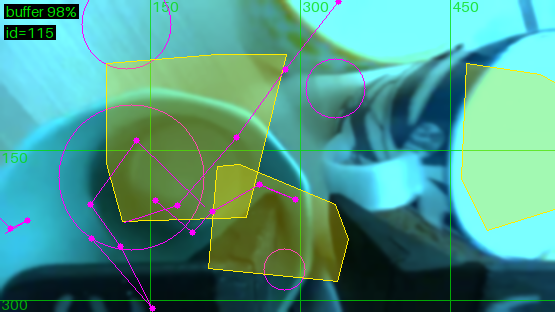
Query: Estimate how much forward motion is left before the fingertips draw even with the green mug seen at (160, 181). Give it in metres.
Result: Approx. 0.037 metres
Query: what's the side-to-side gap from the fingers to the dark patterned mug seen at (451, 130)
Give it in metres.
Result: Right 0.045 metres
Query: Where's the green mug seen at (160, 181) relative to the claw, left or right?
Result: Left
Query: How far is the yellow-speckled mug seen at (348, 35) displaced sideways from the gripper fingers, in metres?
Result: Right 0.007 metres
